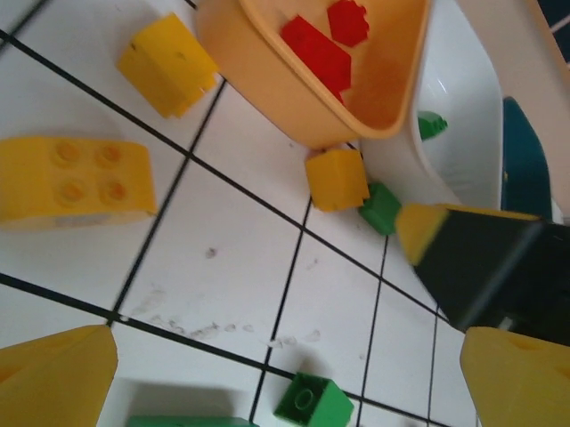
Since the green lego at (x=313, y=402) won't move, the yellow cube at (x=165, y=62) must go to the right in the image to meet it.
Toward the green lego at (x=313, y=402), the yellow cube at (x=165, y=62) must move in the image in this vertical direction: down.
